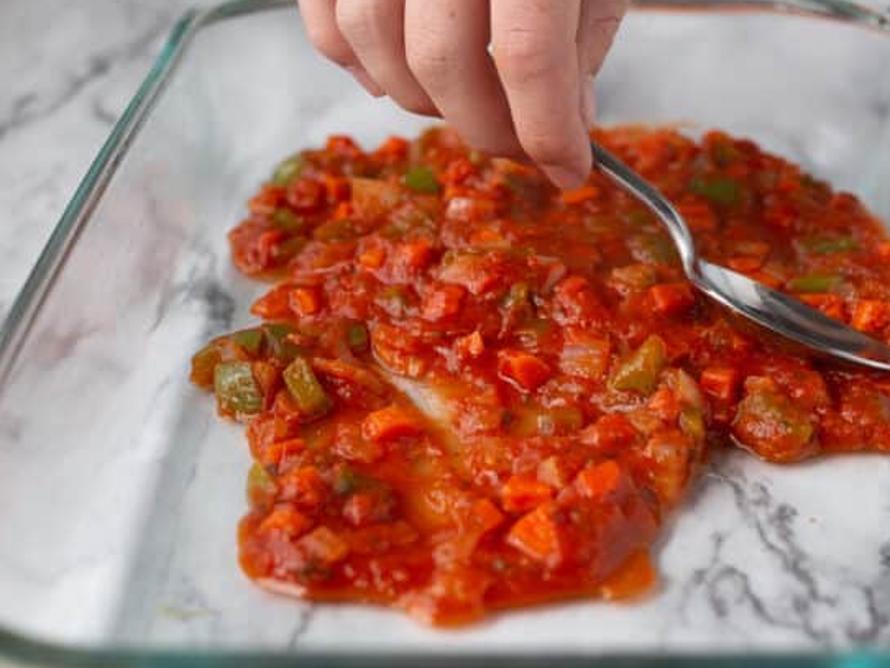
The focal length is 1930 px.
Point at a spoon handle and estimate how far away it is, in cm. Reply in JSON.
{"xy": [651, 202], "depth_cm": 47.2}
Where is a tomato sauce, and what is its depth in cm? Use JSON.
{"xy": [527, 363], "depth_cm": 44.6}
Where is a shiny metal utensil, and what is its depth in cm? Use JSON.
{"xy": [749, 289], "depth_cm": 45.9}
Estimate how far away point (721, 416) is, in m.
0.440
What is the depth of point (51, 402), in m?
0.425
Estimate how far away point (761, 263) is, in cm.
48.3
